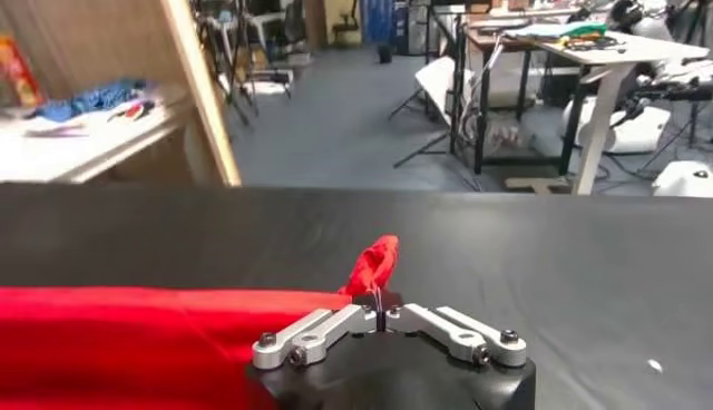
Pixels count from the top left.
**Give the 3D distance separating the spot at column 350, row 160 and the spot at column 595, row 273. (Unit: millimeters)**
Around 2279 millimeters, point to point.

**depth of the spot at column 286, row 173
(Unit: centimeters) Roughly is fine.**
About 252 centimeters from the camera.

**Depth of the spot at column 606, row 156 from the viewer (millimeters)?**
Maybe 2271 millimeters.

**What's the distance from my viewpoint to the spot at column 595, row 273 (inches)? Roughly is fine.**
14 inches from the camera.

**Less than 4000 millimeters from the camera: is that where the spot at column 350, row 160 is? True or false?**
true

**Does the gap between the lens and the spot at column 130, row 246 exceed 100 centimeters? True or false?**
false

